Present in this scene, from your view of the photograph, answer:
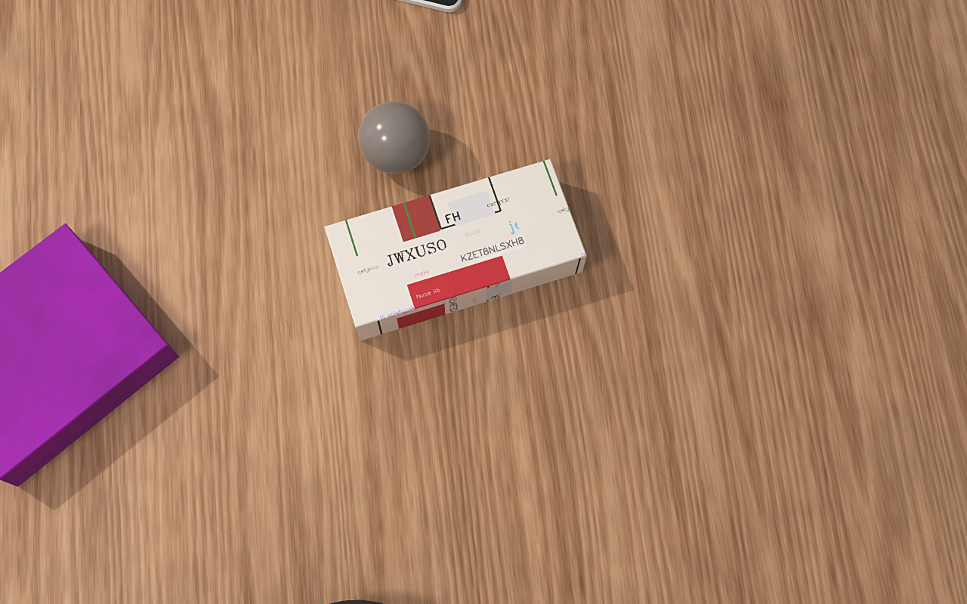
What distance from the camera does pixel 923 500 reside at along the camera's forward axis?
859 mm

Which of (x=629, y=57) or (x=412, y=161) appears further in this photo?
(x=629, y=57)

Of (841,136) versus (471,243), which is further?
(841,136)

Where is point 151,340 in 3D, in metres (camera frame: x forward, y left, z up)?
(0.849, 0.243, -0.028)

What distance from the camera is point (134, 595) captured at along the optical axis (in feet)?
2.729

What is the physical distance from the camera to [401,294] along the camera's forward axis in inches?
33.84

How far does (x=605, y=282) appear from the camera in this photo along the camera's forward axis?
90.6 cm

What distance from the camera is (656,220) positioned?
3.024ft

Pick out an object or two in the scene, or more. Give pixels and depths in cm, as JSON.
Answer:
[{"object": "ball", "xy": [393, 137], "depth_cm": 88.1}]

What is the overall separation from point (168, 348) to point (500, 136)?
31.0 centimetres

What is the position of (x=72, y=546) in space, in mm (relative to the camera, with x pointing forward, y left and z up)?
(841, 298, -177)

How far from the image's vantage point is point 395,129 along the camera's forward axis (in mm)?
881

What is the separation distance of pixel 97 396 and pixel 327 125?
0.281 metres

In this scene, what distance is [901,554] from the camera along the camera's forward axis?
2.779ft

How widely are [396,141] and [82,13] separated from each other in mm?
307

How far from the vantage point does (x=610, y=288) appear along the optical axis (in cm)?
90.5

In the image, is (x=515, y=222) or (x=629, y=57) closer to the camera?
(x=515, y=222)

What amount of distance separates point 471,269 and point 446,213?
4.9 cm
